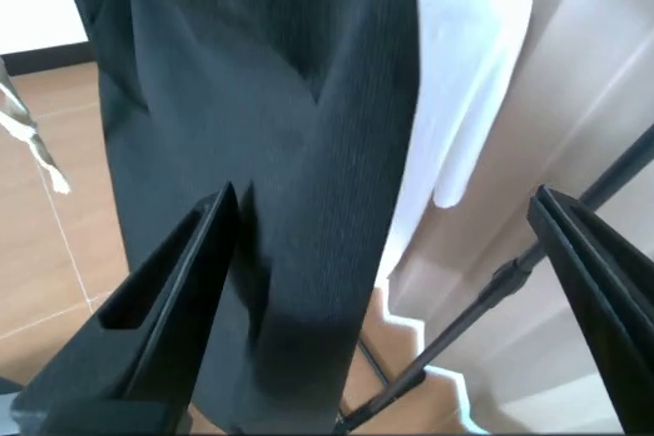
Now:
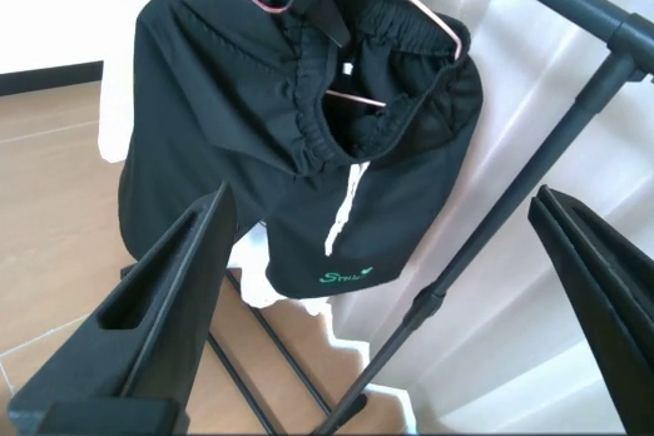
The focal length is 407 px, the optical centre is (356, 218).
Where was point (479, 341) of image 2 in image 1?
[553, 327]
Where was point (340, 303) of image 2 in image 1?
[398, 279]
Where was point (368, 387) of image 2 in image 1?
[427, 366]
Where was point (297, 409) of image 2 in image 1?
[356, 376]
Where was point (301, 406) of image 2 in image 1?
[359, 374]
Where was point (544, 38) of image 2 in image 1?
out of view
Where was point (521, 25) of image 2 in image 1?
out of view
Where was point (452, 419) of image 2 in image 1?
[516, 405]
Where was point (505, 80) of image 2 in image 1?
[615, 28]
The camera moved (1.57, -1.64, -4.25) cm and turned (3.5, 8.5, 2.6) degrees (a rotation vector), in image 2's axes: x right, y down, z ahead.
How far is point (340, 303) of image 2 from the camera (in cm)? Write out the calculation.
Same point in image 1: (398, 279)
Lens distortion: small
Corrected for the turn = (398, 279) rotated by (-3.5, -8.5, -2.6) degrees = (341, 304)
Shift in x = 341 − 340 = 1 px, too small to triangulate
Depth ≈ 121.3 cm
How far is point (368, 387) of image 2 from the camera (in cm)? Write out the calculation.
Same point in image 1: (427, 366)
Lens distortion: small
Corrected for the turn = (427, 366) rotated by (-3.5, -8.5, -2.6) degrees = (374, 390)
Shift in x = 374 − 368 = 6 px, too small to triangulate
Depth ≈ 128.2 cm
